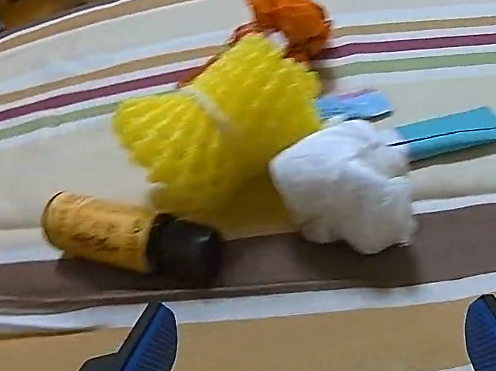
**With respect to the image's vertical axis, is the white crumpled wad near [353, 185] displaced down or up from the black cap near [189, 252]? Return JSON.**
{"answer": "up"}

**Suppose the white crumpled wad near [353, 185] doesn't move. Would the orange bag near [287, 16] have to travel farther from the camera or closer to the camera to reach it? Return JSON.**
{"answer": "closer"}

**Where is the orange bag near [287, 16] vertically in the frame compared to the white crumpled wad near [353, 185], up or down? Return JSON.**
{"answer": "up"}

